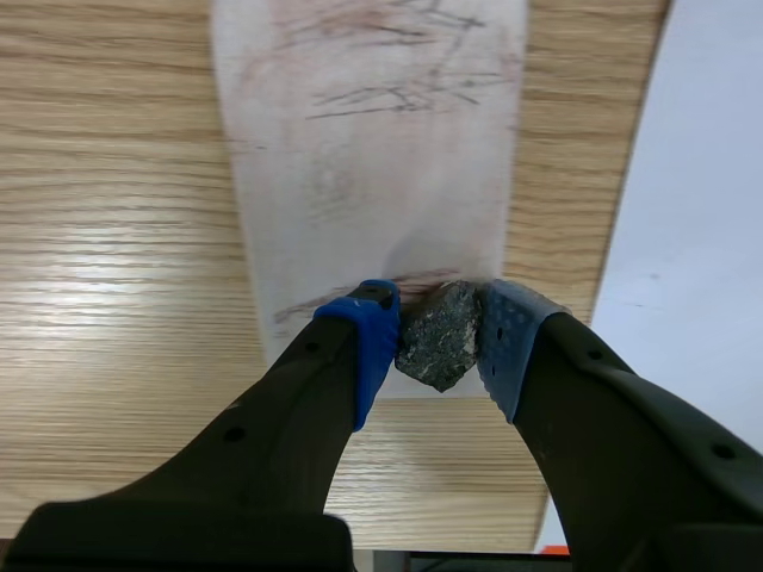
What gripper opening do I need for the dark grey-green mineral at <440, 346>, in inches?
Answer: I'd put it at 0.8 in.
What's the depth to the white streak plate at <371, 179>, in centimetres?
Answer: Approximately 10.1 cm.
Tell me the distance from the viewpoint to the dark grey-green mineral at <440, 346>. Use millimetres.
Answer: It's 129 mm away.
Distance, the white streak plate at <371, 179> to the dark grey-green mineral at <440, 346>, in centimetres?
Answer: About 5.1 cm apart.
